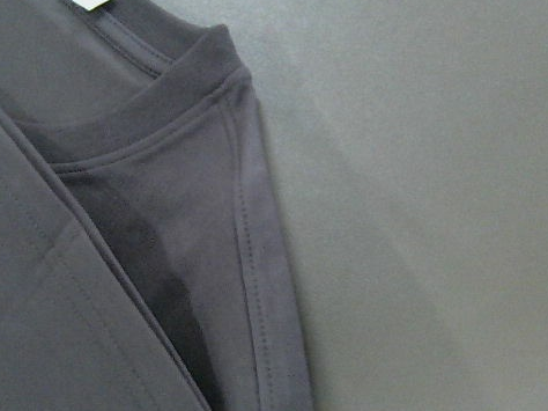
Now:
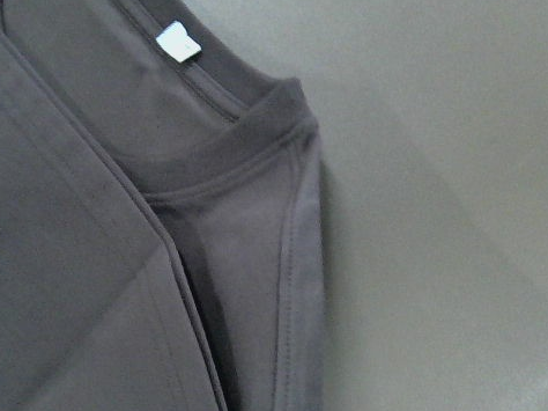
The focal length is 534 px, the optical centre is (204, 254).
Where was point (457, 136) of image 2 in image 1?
out of view
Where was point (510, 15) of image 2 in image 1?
out of view
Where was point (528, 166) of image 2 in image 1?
out of view
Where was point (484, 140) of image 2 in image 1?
out of view
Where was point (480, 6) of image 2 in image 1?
out of view
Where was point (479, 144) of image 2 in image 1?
out of view
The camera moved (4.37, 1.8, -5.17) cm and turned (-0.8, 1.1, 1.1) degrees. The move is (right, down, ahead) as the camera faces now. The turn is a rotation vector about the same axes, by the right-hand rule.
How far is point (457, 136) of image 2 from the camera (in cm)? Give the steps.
Match in image 1: out of view, so can't triangulate
Depth by eye ≈ 23.3 cm
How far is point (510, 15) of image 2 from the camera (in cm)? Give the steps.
Match in image 1: out of view, so can't triangulate
Depth by eye ≈ 23.1 cm
